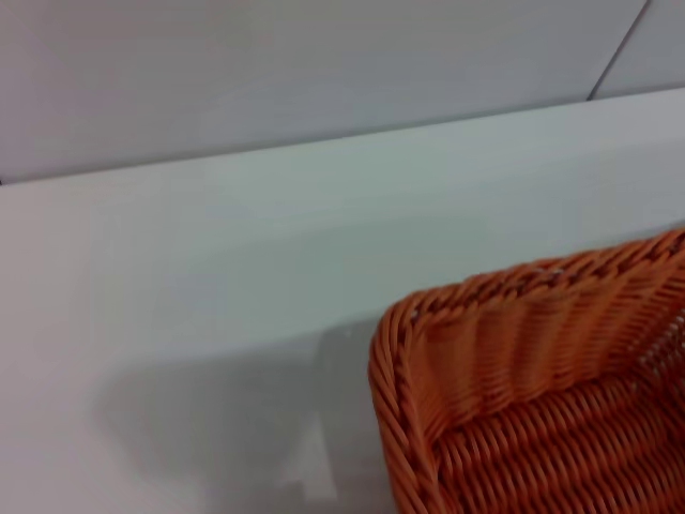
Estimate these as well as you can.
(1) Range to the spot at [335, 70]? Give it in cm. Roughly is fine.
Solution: It's roughly 41 centimetres from the lens.
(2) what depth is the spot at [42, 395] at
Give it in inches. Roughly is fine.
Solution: 13 inches, roughly.
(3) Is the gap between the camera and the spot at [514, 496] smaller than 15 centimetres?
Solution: no
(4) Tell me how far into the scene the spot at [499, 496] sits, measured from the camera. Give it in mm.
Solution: Around 318 millimetres.
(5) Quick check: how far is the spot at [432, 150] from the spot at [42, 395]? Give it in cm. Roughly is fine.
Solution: Close to 29 centimetres.
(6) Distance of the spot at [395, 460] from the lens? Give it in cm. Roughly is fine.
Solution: About 23 centimetres from the camera.
